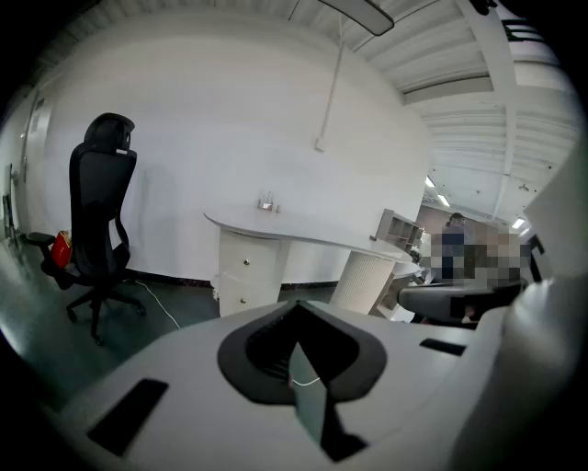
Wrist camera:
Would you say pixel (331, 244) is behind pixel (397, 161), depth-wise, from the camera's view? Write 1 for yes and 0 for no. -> 0
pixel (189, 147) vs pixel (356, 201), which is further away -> Pixel (356, 201).
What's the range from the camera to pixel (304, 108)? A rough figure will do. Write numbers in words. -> Thirty inches.
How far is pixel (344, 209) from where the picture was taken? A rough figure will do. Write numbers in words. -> Forty-five inches.
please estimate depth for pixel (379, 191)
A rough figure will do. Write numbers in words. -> Forty-seven inches.
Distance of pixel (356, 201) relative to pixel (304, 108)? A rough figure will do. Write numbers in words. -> Thirty-four inches.
